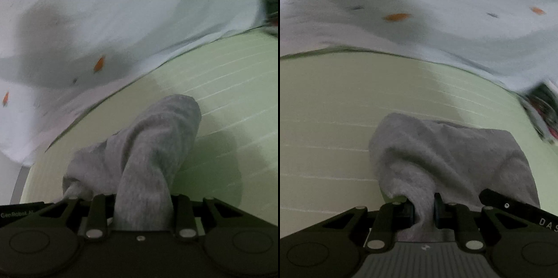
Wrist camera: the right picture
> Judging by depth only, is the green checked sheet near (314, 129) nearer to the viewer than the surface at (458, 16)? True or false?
true
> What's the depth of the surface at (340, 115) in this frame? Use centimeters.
Estimated at 25.3 centimeters.
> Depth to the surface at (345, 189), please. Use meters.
0.196 meters or so.
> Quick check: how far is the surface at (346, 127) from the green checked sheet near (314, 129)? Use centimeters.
5.4 centimeters or so.
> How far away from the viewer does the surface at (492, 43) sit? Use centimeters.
That's 46.1 centimeters.
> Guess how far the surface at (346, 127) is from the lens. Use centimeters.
24.6 centimeters, roughly.
